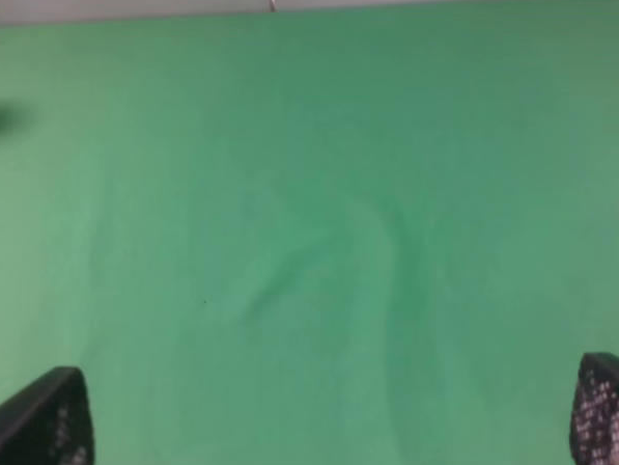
**Question:** Is the spot at pixel (x=607, y=24) at less than 100 centimetres from the camera? True or false?
**Answer:** True

**Question:** Not the pixel distance, the real one: how far is the spot at pixel (x=530, y=67) from the spot at pixel (x=522, y=383), in cm?
**Answer:** 31.8 centimetres

**Question:** Between the spot at pixel (x=415, y=340) and the spot at pixel (x=81, y=246), which is nearer the lens?
**Answer:** The spot at pixel (x=415, y=340)

**Question:** How far does the camera sit from the spot at pixel (x=530, y=67), in cm?
**Answer:** 57.4 centimetres

**Question:** So how far is the spot at pixel (x=522, y=407) from the spot at pixel (x=153, y=36), in cm?
**Answer:** 49.2 centimetres

